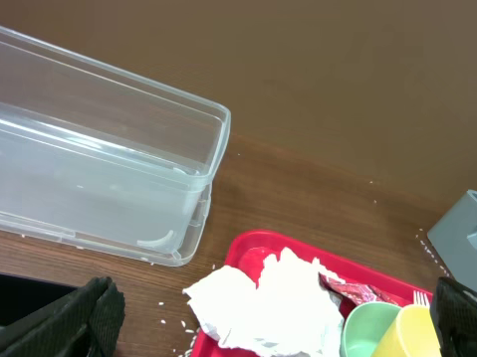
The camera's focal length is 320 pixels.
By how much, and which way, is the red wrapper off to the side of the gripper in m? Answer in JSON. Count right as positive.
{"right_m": 0.088}

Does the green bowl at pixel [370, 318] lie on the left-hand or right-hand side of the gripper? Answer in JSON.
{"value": "right"}

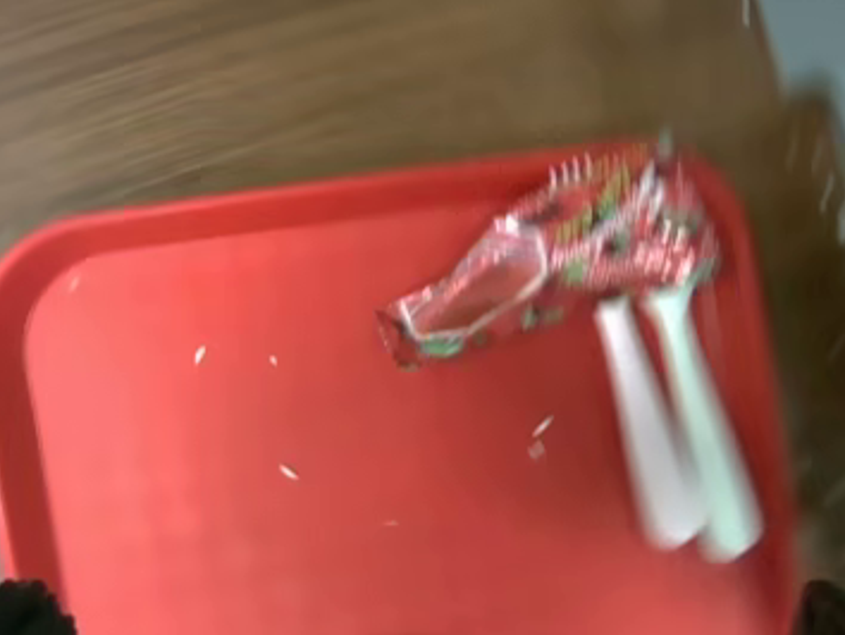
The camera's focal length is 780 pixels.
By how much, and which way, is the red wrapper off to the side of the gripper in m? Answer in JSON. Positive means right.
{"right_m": 0.067}

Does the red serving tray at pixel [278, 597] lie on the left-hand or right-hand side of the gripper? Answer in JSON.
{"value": "left"}

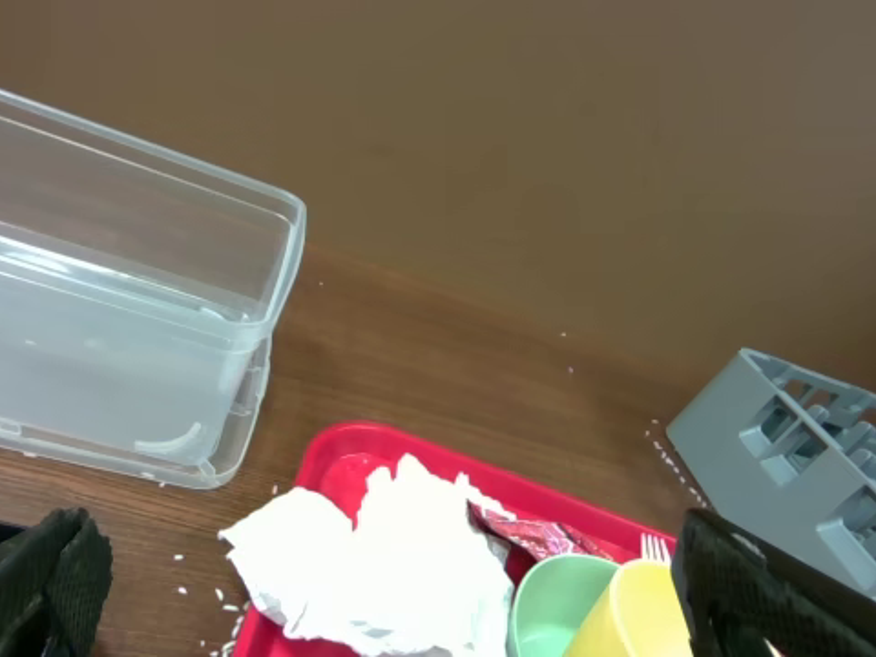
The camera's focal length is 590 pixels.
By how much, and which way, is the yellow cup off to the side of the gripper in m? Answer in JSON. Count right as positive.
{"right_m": 0.089}

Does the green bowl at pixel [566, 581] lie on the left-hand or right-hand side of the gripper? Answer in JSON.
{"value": "right"}

